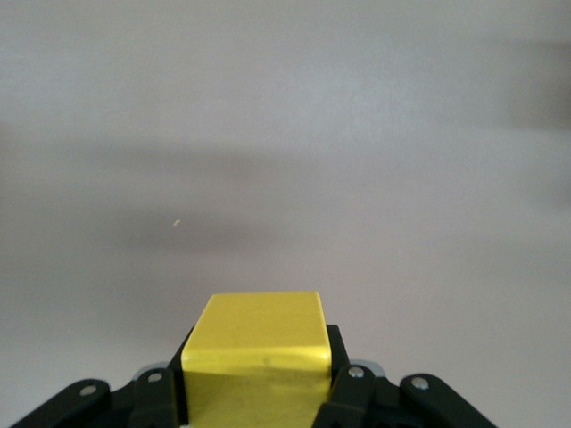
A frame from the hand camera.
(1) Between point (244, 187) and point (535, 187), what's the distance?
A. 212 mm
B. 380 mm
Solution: B. 380 mm
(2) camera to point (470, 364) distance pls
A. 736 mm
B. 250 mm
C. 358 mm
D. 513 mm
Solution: D. 513 mm
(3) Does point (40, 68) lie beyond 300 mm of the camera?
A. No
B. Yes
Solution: B. Yes
